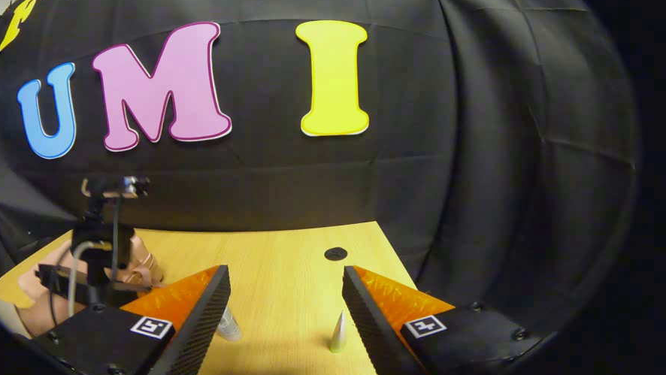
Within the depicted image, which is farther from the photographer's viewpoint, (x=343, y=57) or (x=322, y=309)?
(x=343, y=57)

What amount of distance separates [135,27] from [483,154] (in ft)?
3.18

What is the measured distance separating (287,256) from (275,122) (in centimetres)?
35.9

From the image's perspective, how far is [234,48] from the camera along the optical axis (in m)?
0.40

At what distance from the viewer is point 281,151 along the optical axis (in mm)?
538

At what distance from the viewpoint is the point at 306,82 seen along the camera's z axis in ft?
1.56

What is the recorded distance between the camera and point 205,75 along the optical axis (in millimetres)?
403

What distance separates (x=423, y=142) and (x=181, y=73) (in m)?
0.63

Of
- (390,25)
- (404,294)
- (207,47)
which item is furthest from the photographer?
(390,25)

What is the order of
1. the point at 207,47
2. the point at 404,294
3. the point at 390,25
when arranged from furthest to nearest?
the point at 390,25 → the point at 207,47 → the point at 404,294

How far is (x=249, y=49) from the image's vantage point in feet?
1.34

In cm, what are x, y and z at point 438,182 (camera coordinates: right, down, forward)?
(32.2, -1.0, 68.0)

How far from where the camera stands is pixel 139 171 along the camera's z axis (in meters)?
0.47

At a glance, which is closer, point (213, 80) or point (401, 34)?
point (213, 80)

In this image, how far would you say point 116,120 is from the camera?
38.2cm

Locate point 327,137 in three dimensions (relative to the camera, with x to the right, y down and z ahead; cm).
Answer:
(-1.1, -13.1, 54.7)

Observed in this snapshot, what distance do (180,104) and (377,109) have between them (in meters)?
0.46

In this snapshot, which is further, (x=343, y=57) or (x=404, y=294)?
(x=343, y=57)

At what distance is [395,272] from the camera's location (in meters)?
0.49

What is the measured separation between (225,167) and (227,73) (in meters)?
0.25

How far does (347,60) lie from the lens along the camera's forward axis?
0.48 metres

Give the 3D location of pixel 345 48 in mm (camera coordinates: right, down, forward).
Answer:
(45, -353, 464)

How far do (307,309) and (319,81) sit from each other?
0.53 meters
